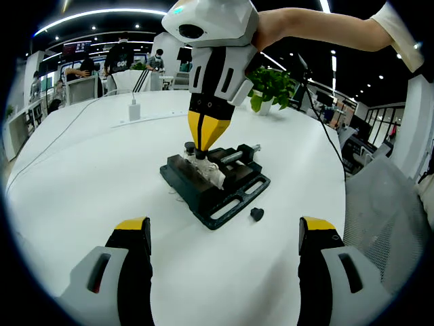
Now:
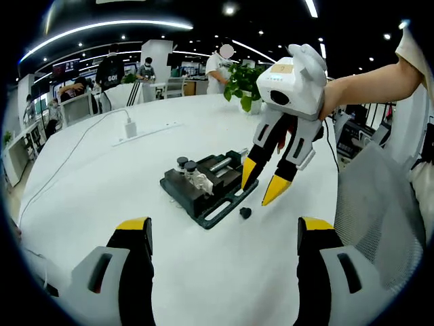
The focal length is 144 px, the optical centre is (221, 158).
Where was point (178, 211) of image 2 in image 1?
[178, 205]
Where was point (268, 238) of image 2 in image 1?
[280, 244]
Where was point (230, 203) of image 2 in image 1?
[239, 202]
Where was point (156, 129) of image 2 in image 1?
[161, 116]
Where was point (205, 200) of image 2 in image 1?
[213, 195]
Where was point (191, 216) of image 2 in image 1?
[194, 213]
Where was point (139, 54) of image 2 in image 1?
[150, 45]
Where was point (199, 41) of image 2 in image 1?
hidden
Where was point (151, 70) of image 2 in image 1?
[161, 63]
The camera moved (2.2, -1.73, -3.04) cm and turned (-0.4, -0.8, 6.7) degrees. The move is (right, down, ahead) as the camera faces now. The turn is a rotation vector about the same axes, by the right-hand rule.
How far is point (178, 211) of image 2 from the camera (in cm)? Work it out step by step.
Same point in image 1: (178, 205)
Lens distortion: too large to triangulate
Estimated depth ≈ 21.1 cm
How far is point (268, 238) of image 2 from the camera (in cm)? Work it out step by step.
Same point in image 1: (280, 244)
Lens distortion: too large to triangulate
Estimated depth ≈ 18.2 cm
